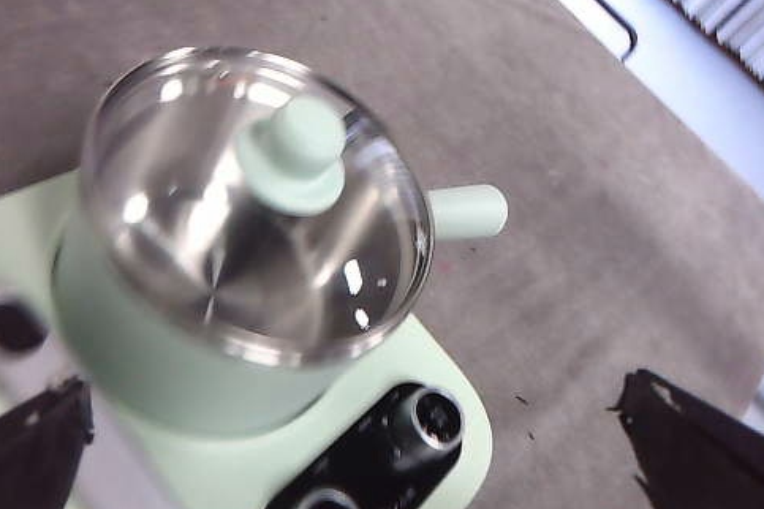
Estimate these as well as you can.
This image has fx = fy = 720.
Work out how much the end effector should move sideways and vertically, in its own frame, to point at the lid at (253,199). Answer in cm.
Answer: left: 4.4 cm, down: 2.3 cm
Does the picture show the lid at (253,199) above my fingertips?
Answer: yes
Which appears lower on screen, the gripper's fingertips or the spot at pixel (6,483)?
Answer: the spot at pixel (6,483)
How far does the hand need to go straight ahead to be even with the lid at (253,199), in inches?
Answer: 6.9 in
